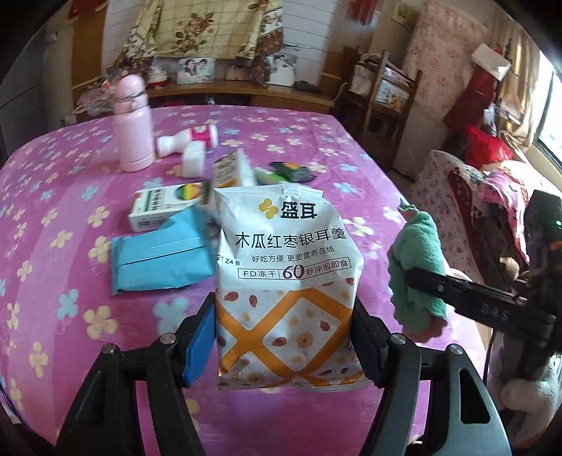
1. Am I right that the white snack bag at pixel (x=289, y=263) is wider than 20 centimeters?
No.
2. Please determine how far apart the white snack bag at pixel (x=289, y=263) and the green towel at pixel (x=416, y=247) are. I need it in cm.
roughly 13.1 centimeters
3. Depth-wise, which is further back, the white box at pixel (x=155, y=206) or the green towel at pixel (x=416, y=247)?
The farther one is the white box.
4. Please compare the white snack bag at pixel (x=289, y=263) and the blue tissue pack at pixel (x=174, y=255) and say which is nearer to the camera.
The white snack bag, I think.
